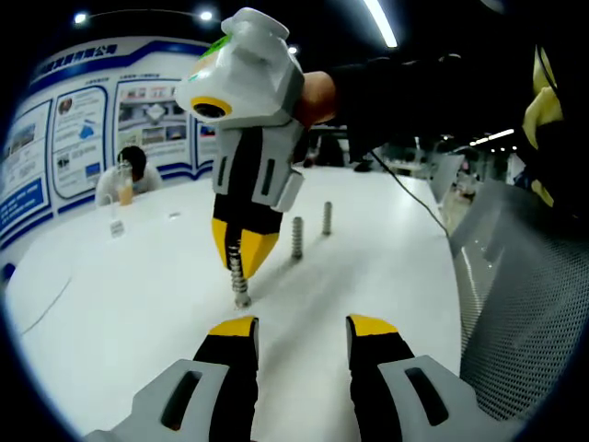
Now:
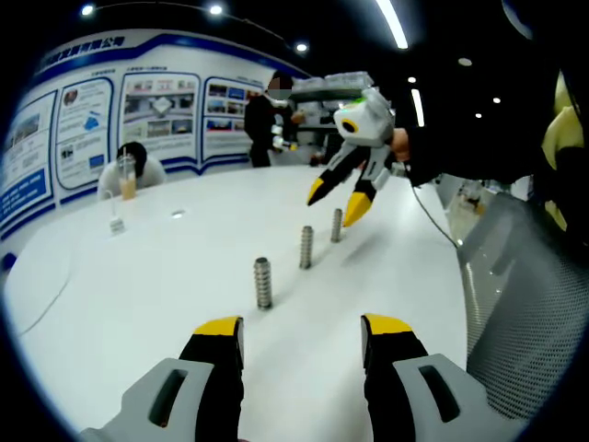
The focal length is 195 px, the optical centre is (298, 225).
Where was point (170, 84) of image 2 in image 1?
[163, 91]
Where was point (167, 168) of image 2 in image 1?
[162, 175]
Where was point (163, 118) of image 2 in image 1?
[157, 125]
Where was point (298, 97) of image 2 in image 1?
hidden
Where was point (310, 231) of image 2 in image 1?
[300, 222]
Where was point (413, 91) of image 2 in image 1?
hidden
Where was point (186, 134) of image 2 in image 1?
[180, 141]
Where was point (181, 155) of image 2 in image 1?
[176, 161]
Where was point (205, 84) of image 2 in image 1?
hidden
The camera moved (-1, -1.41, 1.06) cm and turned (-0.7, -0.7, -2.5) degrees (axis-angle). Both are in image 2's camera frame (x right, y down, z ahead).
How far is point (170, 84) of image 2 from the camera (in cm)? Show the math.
Same point in image 1: (163, 91)
Lens distortion: too large to triangulate
Depth by eye ≈ 131.0 cm
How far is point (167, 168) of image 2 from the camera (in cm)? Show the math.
Same point in image 1: (162, 175)
Lens distortion: too large to triangulate
Depth by eye ≈ 168.2 cm
